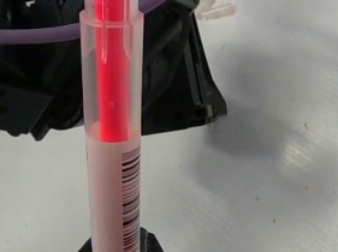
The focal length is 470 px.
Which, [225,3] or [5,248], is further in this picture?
[5,248]

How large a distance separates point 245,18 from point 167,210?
20.9cm

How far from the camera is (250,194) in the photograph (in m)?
0.42

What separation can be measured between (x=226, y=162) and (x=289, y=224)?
0.280 ft

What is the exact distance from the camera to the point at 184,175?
46.9cm

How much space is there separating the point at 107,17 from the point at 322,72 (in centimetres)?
38.3

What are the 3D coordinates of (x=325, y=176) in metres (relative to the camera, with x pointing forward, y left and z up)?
(0.396, -0.129, -0.043)

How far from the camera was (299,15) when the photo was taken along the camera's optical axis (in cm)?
46.5

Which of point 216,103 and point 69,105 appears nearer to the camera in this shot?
point 69,105

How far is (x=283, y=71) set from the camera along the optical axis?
45.2 centimetres

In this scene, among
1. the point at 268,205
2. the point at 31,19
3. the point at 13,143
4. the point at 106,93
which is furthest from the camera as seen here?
the point at 13,143

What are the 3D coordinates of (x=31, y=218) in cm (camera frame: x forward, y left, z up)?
(56.3, 16.9, -11.4)

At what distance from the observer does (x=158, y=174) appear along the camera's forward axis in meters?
0.49

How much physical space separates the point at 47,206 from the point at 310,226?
0.31m

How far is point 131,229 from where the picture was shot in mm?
94

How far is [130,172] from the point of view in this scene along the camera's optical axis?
0.09m

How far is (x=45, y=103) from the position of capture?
266mm
